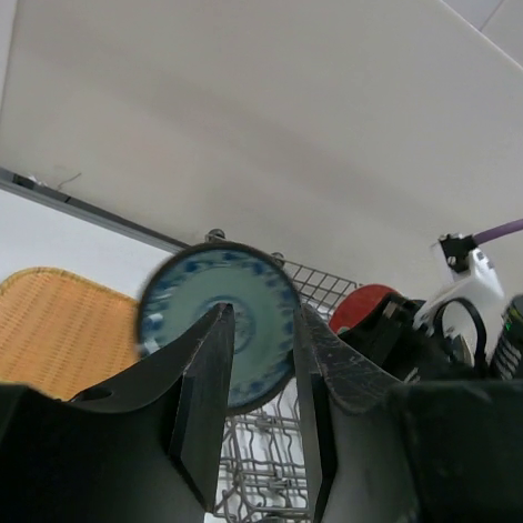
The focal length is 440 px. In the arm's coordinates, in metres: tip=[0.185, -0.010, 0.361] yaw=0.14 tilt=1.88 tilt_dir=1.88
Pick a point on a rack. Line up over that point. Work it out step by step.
Rack: pixel (261, 470)
Spot straight below the gripper: below the image
Gap right in the image: about 0.173 m
Gap up in the image: about 0.201 m
Image right, in the arm's axes = (cos(yaw), sin(yaw)) = (cos(0.14), sin(0.14)) = (0.990, 0.140)
Image up, in the arm's axes = (-sin(yaw), cos(yaw)) = (-0.140, 0.990)
Move = gap right * image right + gap up * image up = 0.173 * (0.990, 0.140) + 0.201 * (-0.140, 0.990) = (0.143, 0.223) m
Goal = tip + move = (0.185, -0.010) + (0.143, 0.223) = (0.328, 0.213) m
Distance to move = sqrt(0.143^2 + 0.223^2) = 0.265 m
Lined up to begin with (within 0.02 m)? 0.265 >= 0.02, so no
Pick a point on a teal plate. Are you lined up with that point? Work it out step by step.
Teal plate: pixel (204, 275)
Spot straight below the gripper: below the image
Gap right in the image: about 0.003 m
Gap up in the image: about 0.201 m
Image right, in the arm's axes = (cos(yaw), sin(yaw)) = (cos(0.14), sin(0.14)) = (0.990, 0.140)
Image up, in the arm's axes = (-sin(yaw), cos(yaw)) = (-0.140, 0.990)
Move = gap right * image right + gap up * image up = 0.003 * (0.990, 0.140) + 0.201 * (-0.140, 0.990) = (-0.025, 0.199) m
Goal = tip + move = (0.185, -0.010) + (-0.025, 0.199) = (0.160, 0.189) m
Distance to move = sqrt((-0.025)^2 + 0.199^2) = 0.201 m
Lined up (within 0.02 m)? 0.201 >= 0.02, so no
